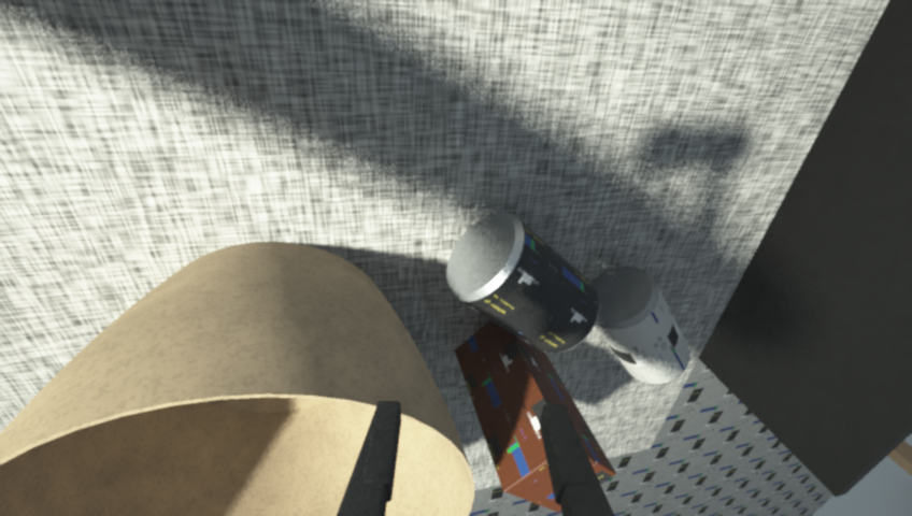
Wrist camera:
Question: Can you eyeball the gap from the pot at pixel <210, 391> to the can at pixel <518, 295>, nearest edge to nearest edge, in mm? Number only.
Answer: 41

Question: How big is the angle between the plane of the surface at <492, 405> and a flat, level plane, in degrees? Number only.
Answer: 90

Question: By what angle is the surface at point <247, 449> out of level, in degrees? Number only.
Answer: 76

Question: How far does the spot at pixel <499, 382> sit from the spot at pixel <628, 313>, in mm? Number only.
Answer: 124

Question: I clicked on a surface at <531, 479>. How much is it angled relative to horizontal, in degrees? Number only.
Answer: 1

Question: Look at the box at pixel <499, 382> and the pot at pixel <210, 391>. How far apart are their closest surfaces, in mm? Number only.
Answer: 40

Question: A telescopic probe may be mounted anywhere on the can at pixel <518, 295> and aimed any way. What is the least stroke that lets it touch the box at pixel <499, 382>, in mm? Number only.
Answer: 8

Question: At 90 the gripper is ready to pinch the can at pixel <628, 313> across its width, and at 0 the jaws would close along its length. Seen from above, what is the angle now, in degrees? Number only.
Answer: 52

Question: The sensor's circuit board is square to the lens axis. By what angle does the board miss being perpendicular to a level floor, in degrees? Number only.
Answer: 54

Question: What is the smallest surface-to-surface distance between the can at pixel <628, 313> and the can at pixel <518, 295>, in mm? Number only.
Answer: 28

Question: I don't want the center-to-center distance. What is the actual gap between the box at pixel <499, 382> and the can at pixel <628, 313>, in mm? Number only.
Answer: 56

